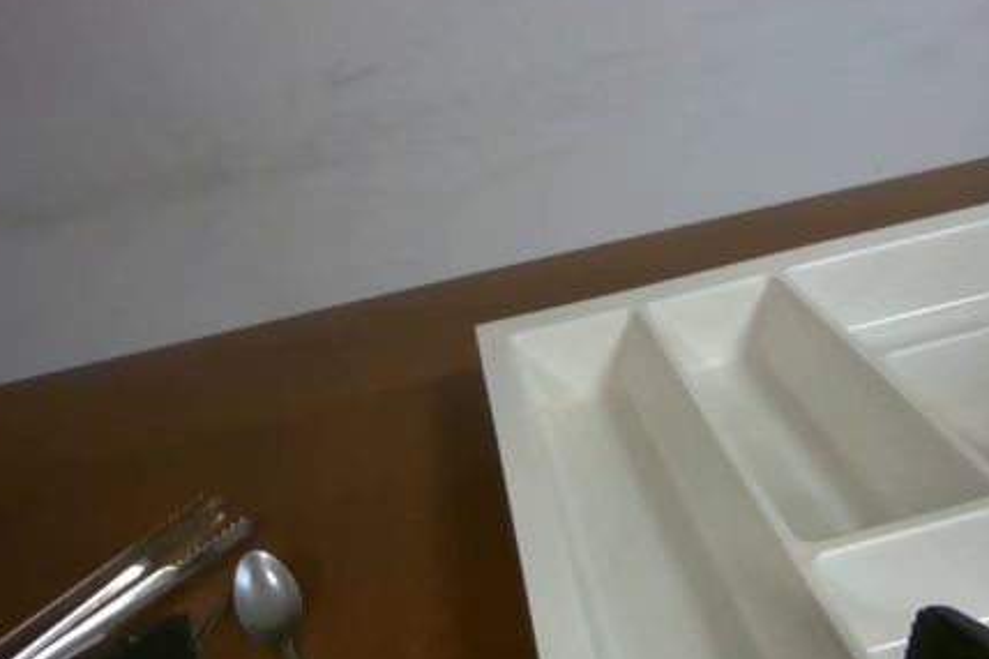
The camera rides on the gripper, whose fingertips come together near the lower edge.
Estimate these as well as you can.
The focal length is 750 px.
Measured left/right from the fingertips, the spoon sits 4.9 inches to the left.
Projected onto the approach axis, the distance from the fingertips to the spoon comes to 7.0 inches.
